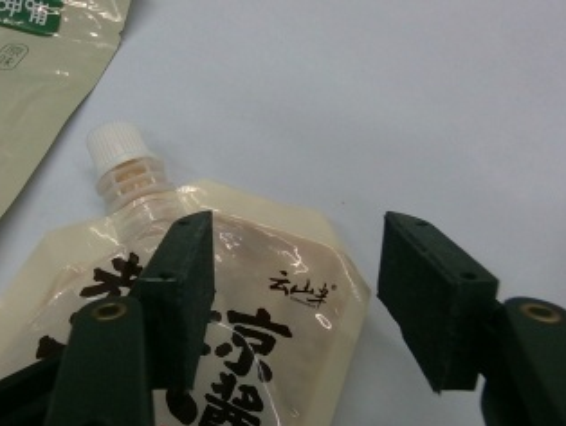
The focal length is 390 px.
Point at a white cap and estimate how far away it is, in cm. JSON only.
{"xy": [114, 141], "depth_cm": 14.3}
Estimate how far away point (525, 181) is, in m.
0.150
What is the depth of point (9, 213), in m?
0.125
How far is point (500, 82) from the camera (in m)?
0.178
